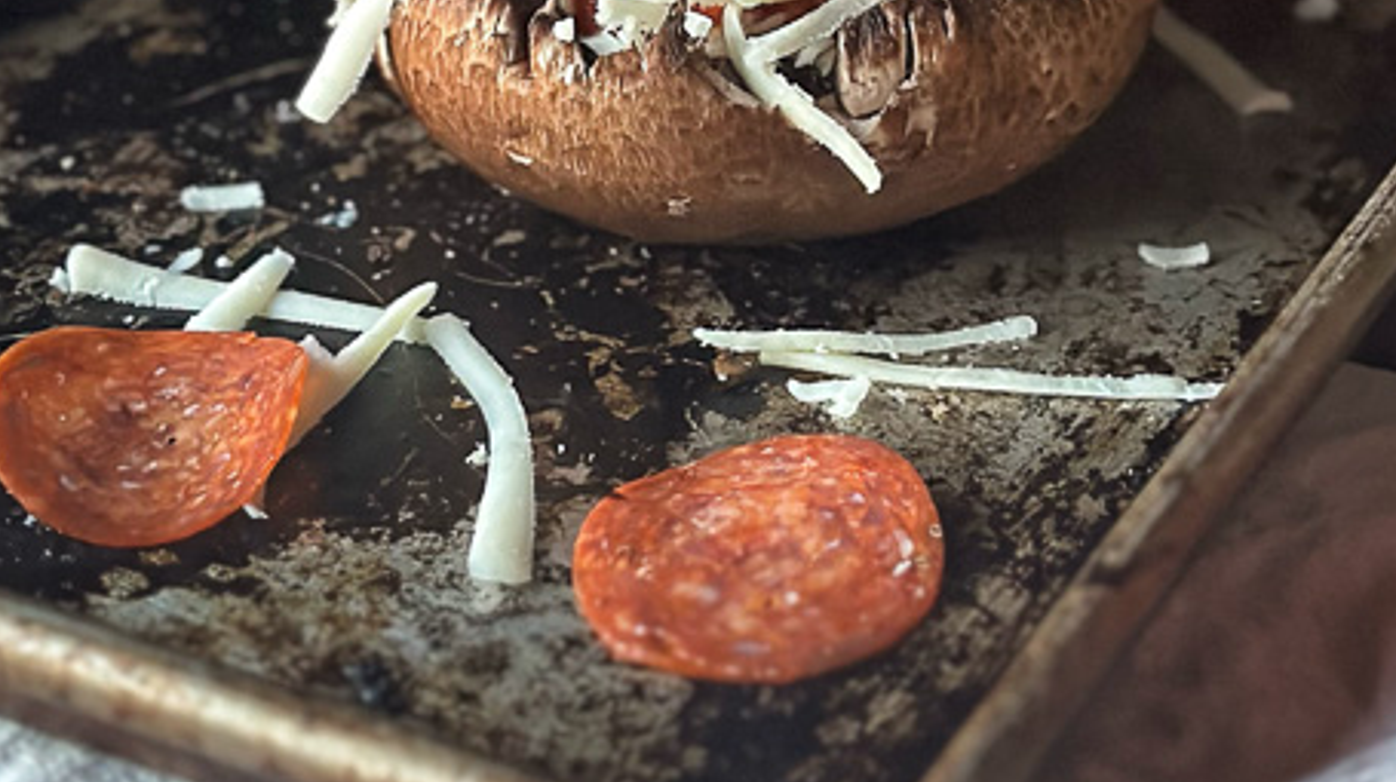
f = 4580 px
Question: How far is point column 1234, row 78 located from the portobello mushroom cap at column 737, row 151?
Answer: Approx. 7.9 centimeters.

Question: depth of the pepperoni slice at column 762, row 559
Answer: Approx. 48.4 centimeters.

Question: Is point column 394, row 19 nearer than 40 centimeters to the camera or not? (yes/no)
Answer: No.

Question: What's the camera's distance to the portobello mushroom cap at column 737, row 151?
Answer: Approx. 52.3 centimeters.

Question: distance from point column 394, row 19 to the pepperoni slice at column 762, row 559?
Answer: Approx. 9.7 centimeters.

Question: Is the distance from the camera to point column 1234, row 78 greater than the distance to point column 1056, row 663? (yes/no)
Answer: Yes.

